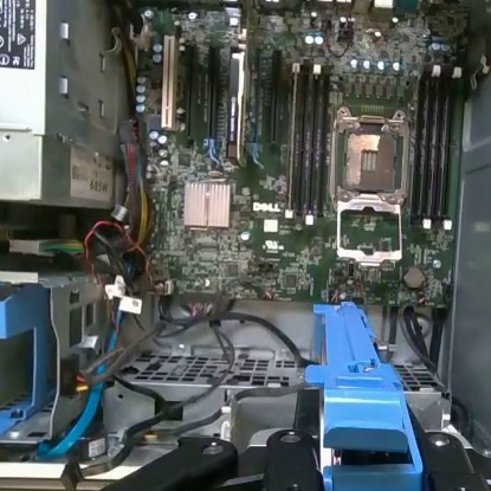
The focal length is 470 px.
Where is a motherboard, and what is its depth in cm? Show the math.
Position in the image: (302, 126)
Edges: (145, 131), (459, 147)
Span in pixels = √((459 − 145)² + (147 − 131)²) = 314 px
True span ≈ 31.2 cm
Depth = focal length × true span ÷ span in pixels = 470 × 31.2 ÷ 314 = 46.7 cm
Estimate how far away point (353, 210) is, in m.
0.471
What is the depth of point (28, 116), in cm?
31.0
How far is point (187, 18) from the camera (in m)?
0.453
